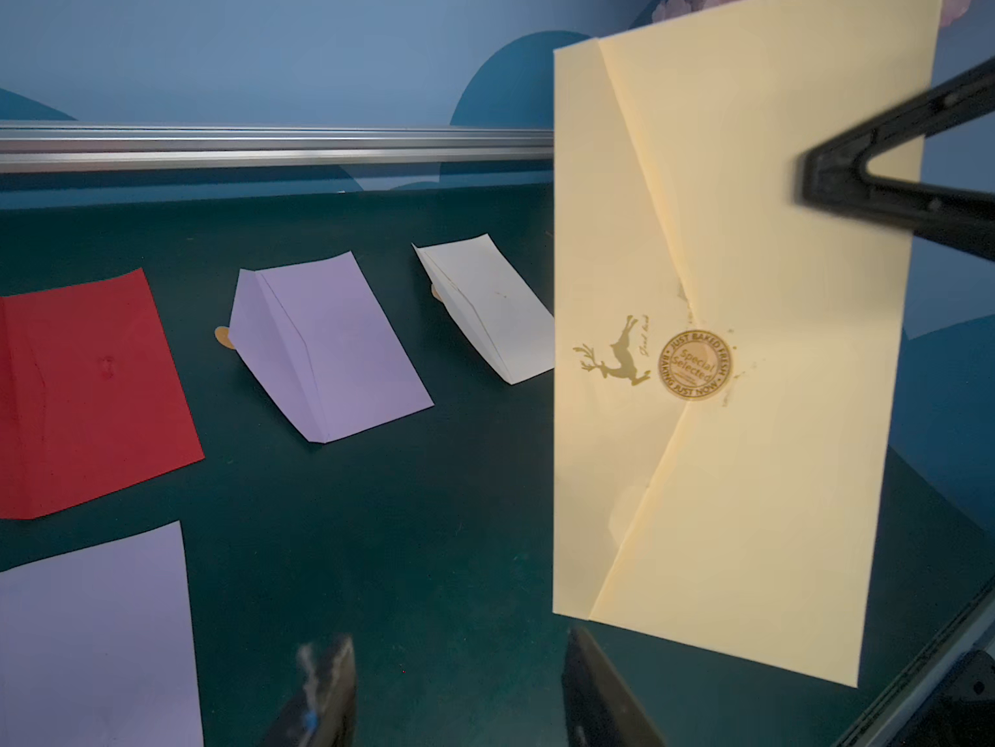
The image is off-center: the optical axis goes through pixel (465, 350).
How far is the round gold seal from the closed-fingertip point along each camera axis (x right, y down, z forward)? Report x, y, z in centimeters, measured from the fingertips. -> (8.6, -5.9, 6.3)
What is the position of the cream envelope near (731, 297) in centimeters, measured from the camera along the axes x right, y down, z forward? -> (9.3, -3.0, 15.0)
